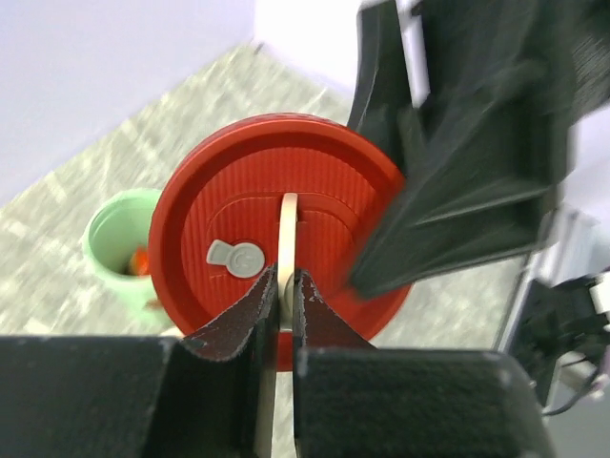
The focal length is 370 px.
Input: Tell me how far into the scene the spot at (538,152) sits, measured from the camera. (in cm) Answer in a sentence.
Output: The distance between the lens and the spot at (538,152) is 13cm.
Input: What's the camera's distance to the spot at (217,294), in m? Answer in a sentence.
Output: Relative to the camera, the spot at (217,294) sits at a depth of 0.16m.
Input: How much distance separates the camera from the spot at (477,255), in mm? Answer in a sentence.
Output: The spot at (477,255) has a depth from the camera of 147mm.
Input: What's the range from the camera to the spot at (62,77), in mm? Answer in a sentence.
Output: Relative to the camera, the spot at (62,77) sits at a depth of 512mm.
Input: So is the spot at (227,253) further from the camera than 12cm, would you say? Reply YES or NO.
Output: YES
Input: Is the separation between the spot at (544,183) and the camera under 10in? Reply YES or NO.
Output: YES
